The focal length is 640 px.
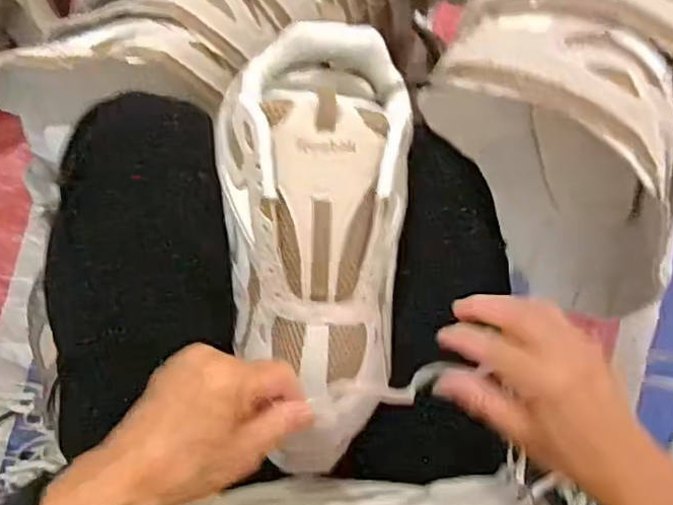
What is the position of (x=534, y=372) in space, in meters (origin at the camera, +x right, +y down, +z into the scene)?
(0.102, 0.065, 0.343)

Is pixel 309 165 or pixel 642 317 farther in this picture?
pixel 642 317

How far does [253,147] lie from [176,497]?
0.197m

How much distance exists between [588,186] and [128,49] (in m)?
0.352

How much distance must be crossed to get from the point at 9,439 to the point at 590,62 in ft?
2.149

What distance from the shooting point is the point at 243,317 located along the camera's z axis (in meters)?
0.419

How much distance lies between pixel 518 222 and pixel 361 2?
0.214 metres

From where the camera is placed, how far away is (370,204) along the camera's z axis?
0.381m

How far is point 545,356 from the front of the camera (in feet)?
1.145

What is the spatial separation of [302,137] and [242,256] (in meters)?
0.092

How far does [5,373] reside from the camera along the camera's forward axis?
26.61 inches

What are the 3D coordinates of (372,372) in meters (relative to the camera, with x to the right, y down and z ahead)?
(0.021, 0.078, 0.404)

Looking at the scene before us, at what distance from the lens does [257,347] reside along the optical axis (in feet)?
1.340

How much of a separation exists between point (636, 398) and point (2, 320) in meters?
0.743

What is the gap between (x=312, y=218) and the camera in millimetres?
375

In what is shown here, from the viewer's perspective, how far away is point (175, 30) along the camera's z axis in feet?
1.580

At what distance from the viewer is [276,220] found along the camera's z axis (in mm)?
378

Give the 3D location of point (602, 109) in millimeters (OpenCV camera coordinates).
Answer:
(142, -75, 375)

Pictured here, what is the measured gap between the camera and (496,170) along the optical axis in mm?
523
